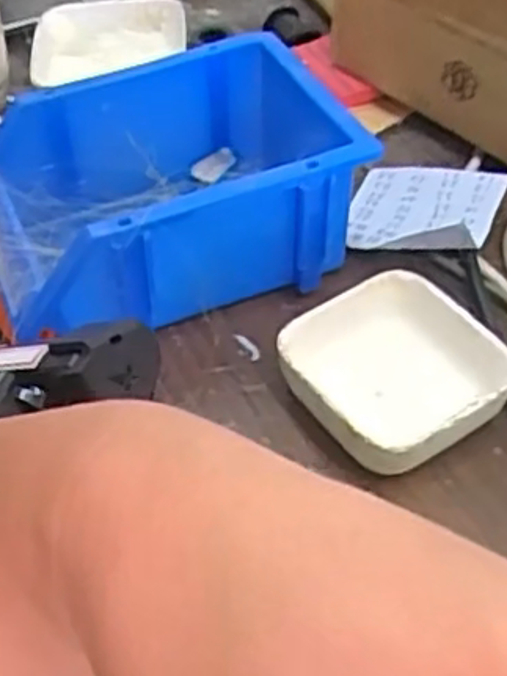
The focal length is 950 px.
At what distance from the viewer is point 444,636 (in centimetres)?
14.5

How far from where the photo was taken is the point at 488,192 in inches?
20.25

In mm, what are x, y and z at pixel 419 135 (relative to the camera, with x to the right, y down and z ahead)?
(99, -122, 580)

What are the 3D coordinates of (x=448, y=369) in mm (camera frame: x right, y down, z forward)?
(87, 14, 437)

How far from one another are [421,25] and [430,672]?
17.34 inches

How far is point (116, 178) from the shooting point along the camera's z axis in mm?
504

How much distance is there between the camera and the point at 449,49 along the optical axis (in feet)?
1.694

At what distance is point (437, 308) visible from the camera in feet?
1.464

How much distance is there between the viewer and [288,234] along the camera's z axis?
0.447 m

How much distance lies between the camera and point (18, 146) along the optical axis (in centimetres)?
48.2

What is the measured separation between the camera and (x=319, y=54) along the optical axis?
0.628 meters

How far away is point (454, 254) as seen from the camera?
1.608 feet

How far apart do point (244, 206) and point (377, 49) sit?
0.193 m

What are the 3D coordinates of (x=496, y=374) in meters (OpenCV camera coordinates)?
(0.105, 0.015, 0.427)

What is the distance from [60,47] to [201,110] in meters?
0.177

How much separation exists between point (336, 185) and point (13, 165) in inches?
6.66
